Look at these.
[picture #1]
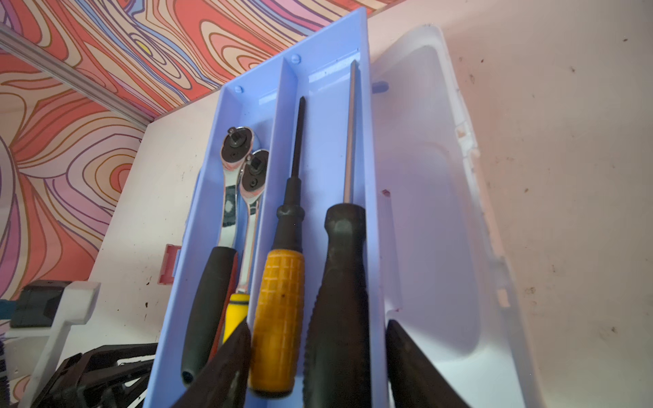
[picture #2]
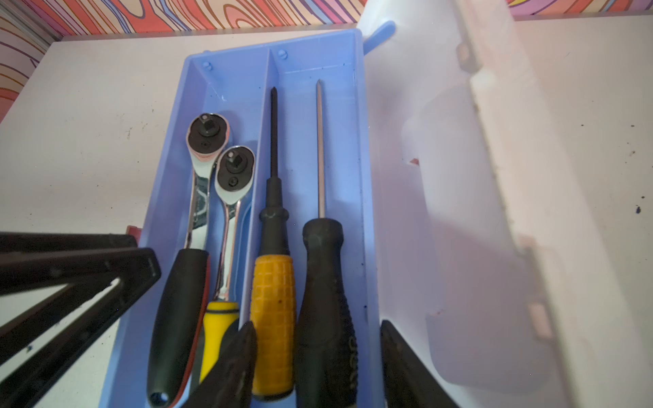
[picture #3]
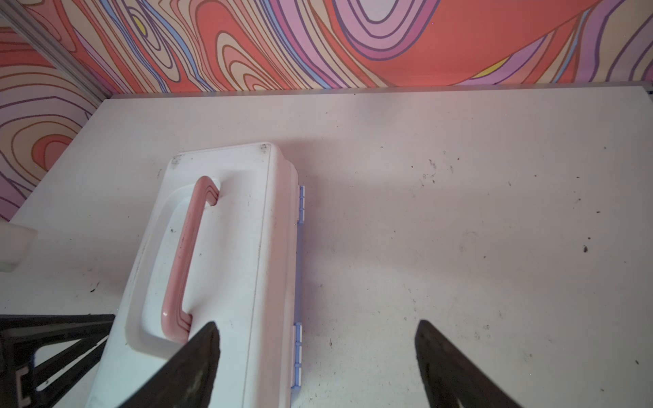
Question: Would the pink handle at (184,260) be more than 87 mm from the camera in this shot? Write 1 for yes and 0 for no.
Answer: 1

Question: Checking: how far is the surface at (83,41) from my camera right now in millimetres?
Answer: 531 mm

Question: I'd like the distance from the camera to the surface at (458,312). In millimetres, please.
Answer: 261 mm

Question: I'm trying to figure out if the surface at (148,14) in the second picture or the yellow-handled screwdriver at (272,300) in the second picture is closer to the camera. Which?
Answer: The yellow-handled screwdriver at (272,300) in the second picture

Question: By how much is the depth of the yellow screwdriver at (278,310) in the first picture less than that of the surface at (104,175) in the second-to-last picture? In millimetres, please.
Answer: 254 mm

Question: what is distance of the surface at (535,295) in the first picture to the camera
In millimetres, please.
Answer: 167 mm

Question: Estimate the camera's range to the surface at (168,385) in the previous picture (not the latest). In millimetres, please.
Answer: 99 mm

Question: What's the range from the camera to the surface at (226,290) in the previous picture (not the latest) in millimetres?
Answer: 116 mm

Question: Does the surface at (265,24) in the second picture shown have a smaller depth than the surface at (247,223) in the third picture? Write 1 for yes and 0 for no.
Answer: 0

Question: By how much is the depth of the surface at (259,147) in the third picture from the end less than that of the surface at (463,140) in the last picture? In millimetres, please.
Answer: 177 mm

